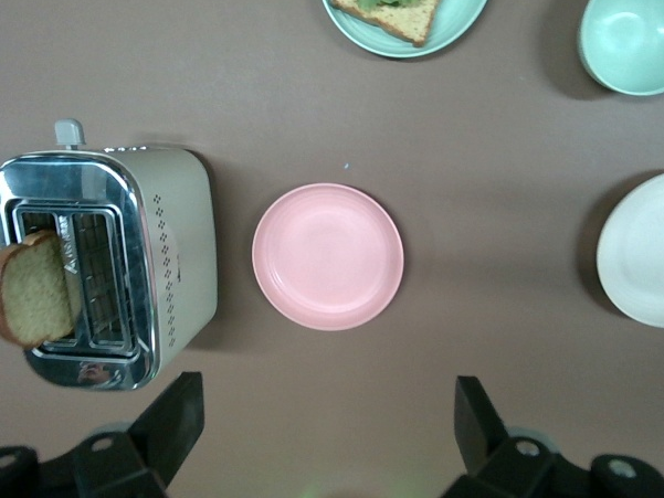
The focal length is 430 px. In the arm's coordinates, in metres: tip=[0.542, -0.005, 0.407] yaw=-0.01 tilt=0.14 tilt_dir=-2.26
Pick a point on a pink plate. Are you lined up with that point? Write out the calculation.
Pink plate: pixel (327, 246)
Where the gripper would land: (375, 224)
Offset right in the image ≈ -0.065 m
Offset up in the image ≈ -0.030 m
Image right, in the arm's axes = (cos(yaw), sin(yaw)) = (cos(-0.01), sin(-0.01)) = (1.000, -0.010)
Image up, in the arm's axes = (-sin(yaw), cos(yaw)) = (0.010, 1.000)
Move = offset right × image right + offset up × image up = -0.065 × (1.000, -0.010) + (-0.030) × (0.010, 1.000) = (-0.065, -0.029) m
Goal = tip + move = (0.542, -0.005) + (-0.065, -0.029) = (0.477, -0.034) m
Distance to move = √((-0.065)² + (-0.029)²) = 0.071 m
Lined up (within 0.02 m)? 0.071 ≥ 0.02, so no
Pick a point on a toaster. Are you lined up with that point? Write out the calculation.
Toaster: pixel (128, 210)
Where the gripper would land: (375, 224)
Offset right in the image ≈ -0.222 m
Offset up in the image ≈ 0.046 m
Image right, in the arm's axes = (cos(yaw), sin(yaw)) = (cos(-0.01), sin(-0.01)) = (1.000, -0.010)
Image up, in the arm's axes = (-sin(yaw), cos(yaw)) = (0.010, 1.000)
Move = offset right × image right + offset up × image up = -0.222 × (1.000, -0.010) + 0.046 × (0.010, 1.000) = (-0.222, 0.048) m
Goal = tip + move = (0.542, -0.005) + (-0.222, 0.048) = (0.320, 0.043) m
Distance to move = √((-0.222)² + 0.048²) = 0.227 m
Lined up (within 0.02 m)? 0.227 ≥ 0.02, so no
